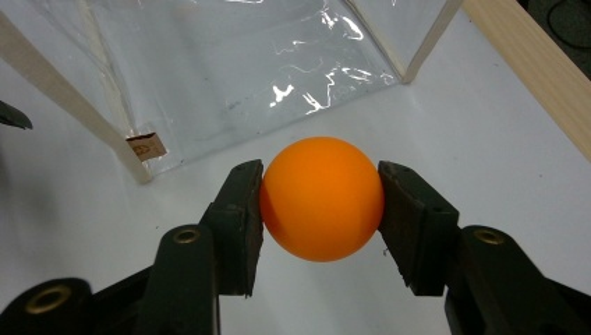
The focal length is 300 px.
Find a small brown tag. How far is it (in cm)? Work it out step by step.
Location: (147, 145)
Edge pixels: (134, 150), (161, 142)
Apparent span = sqrt((161 - 134)^2 + (150 - 142)^2) = 28 px
Physical span: about 1.7 cm
Depth = focal length * physical span / apparent span = 300 * 1.7 / 28 = 18.2 cm
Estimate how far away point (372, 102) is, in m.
0.27
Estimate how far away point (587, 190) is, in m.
0.25
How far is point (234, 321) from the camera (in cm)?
20.1
